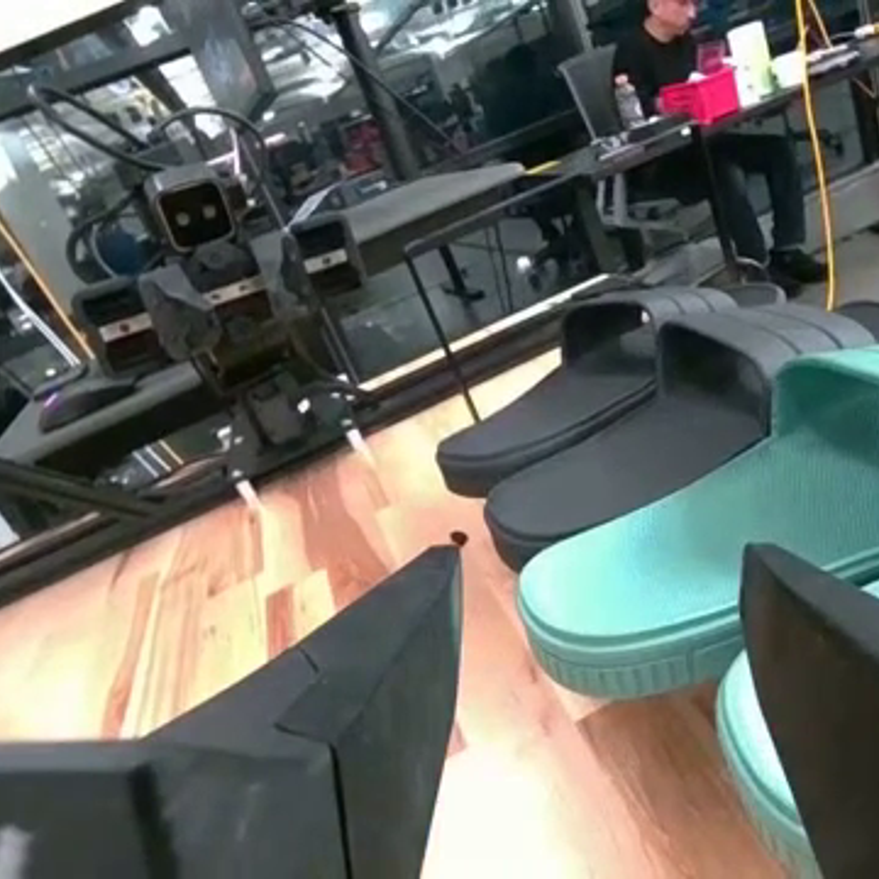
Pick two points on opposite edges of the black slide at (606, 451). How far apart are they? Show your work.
Real size ≈ 18.8 cm
Edges: (491, 528), (818, 310)
Size in the image = √((818 - 491)² + (528 - 310)²) = 393 px
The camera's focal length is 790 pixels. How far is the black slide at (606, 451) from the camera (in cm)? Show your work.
Depth = focal length × real size / size in the image = 790 × 18.8 / 393 = 37.8 cm
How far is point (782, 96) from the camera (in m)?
2.51
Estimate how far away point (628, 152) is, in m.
2.43
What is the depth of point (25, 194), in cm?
304.0
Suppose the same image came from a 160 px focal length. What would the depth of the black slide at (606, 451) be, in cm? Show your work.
Depth = focal length × real size / size in the image = 160 × 18.8 / 393 = 7.7 cm
